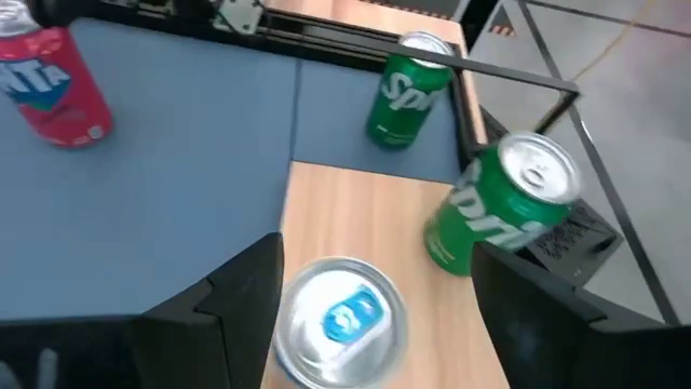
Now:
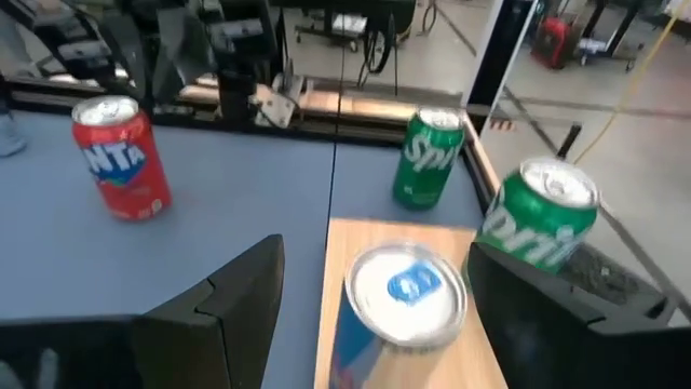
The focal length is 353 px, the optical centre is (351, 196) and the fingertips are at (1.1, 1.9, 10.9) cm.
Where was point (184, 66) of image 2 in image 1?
out of view
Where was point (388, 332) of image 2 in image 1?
[317, 377]
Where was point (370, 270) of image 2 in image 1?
[311, 293]
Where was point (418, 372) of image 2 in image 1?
out of view
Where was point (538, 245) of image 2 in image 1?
[503, 232]
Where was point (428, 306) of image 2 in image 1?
[364, 346]
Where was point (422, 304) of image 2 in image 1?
[356, 345]
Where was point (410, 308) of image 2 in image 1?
[344, 352]
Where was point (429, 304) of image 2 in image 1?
[366, 344]
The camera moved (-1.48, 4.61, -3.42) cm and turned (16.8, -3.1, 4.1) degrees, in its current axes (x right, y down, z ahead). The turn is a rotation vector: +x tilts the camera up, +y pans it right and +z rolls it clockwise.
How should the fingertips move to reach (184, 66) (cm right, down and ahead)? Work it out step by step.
In image 1: out of view, so can't triangulate
Depth ≈ 29.2 cm
Right of the camera ≈ -14.0 cm
Down from the camera ≈ -10.9 cm
Offset = (right, down, depth) − fingertips = (-14.0, -10.9, 29.2) − (1.1, 1.9, 10.9) = (-15.1, -12.8, 18.3) cm
Is that point where the fingertips would close? no
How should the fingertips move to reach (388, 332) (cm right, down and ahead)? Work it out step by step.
In image 1: (317, 377)
Lens distortion: small
With the camera's turn undone = (317, 377) rotated by (-16.8, 3.1, -4.1) degrees = (351, 537)
Disparity in y = 537 − 332 = 205 px
Pixels from centre = 537 − 196 = 341 px
Depth = (focal length × move down − pixels from centre × move ahead) ÷ disparity = (353 × 4.61 − 341 × (-3.42)) ÷ 205 = (1627.33 − (-1166.22)) ÷ 205 = 2793.55 ÷ 205 = 13.6 cm
Right of the camera = (x − centre x) × depth ÷ focal length = (388 − 351) × 13.6 ÷ 353 = 1.4 cm
Down from the camera = (y − centre y) × depth ÷ focal length = (332 − 196) × 13.6 ÷ 353 = 5.2 cm
Offset = (right, down, depth) − fingertips = (1.4, 5.2, 13.6) − (1.1, 1.9, 10.9) = (0.3, 3.3, 2.7) cm
Is that point where the fingertips would close? no
